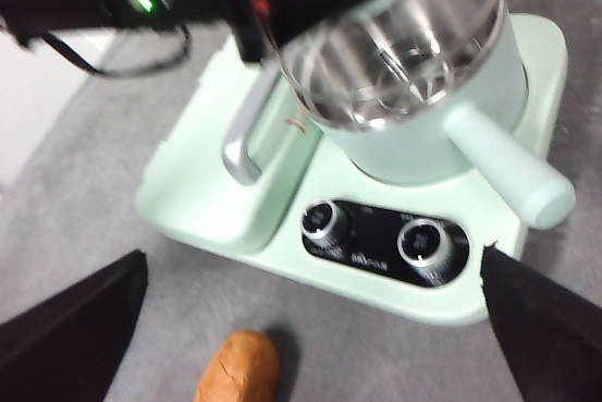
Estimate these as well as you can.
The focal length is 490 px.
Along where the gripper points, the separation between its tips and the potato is 17.4 centimeters.
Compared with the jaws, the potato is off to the left.
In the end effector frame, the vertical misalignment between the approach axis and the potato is 22.3 centimeters down.
